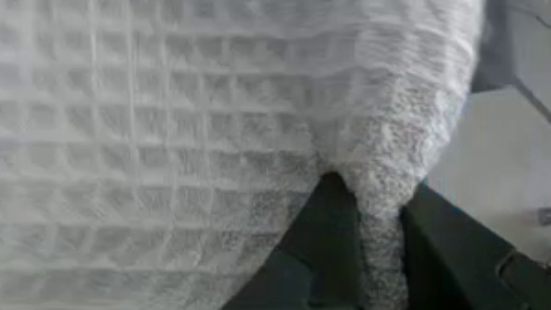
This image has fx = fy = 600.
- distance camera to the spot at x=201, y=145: 10.8 cm
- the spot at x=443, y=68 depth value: 9.2 cm
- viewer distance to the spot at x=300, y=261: 7.3 cm
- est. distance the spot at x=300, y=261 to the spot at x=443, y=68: 4.0 cm
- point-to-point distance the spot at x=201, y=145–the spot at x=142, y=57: 2.0 cm
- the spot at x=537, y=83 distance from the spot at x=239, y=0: 296.2 cm
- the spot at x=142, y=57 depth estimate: 11.0 cm
